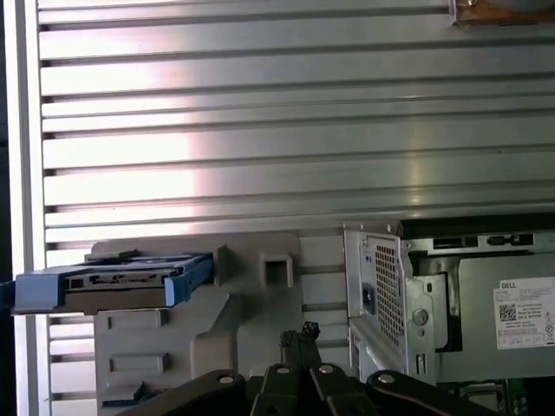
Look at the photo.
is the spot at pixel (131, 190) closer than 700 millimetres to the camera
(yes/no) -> Yes
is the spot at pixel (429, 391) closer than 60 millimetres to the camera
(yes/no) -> No
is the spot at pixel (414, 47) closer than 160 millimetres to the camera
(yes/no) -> No
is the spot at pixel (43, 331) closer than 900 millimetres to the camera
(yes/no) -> Yes
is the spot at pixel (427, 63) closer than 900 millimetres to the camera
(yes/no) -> Yes
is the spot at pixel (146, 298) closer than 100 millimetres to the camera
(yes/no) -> No
